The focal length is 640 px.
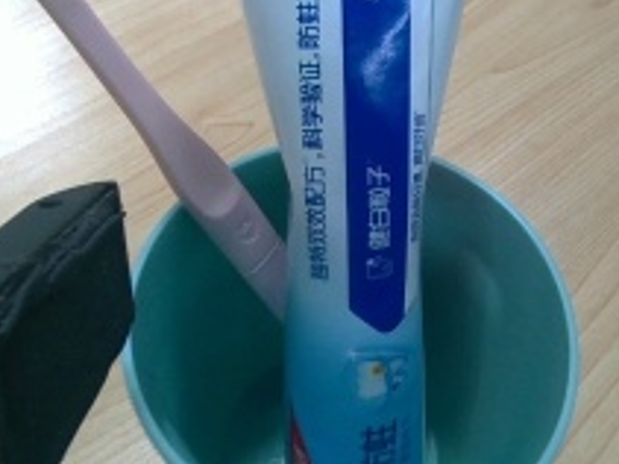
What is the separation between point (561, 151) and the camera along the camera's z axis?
0.283 m

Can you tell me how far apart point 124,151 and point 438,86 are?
19.8cm

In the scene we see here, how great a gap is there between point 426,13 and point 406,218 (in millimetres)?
34

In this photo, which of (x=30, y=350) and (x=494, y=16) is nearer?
(x=30, y=350)

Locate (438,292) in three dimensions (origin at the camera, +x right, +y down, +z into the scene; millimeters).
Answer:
(34, 16, 167)

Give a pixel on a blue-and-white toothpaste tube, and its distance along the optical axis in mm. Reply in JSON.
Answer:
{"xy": [368, 168], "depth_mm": 106}

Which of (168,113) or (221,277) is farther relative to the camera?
(221,277)

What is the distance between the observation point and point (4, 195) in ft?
0.862

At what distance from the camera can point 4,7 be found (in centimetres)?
33.2

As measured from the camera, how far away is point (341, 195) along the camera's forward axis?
0.108m

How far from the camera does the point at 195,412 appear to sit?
0.165 metres

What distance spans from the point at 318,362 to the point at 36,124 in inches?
8.39

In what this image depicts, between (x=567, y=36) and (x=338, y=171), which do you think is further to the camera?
(x=567, y=36)

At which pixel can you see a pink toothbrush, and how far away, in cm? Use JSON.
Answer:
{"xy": [156, 121], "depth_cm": 12.3}

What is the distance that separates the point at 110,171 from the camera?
0.270 m

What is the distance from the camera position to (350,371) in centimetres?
12.2

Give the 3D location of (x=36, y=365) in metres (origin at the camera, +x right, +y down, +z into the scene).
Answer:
(-0.031, 0.015, 0.075)

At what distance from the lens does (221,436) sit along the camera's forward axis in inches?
7.40

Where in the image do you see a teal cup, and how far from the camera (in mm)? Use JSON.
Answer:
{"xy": [494, 359], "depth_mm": 155}

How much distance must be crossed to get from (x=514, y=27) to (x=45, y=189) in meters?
0.247
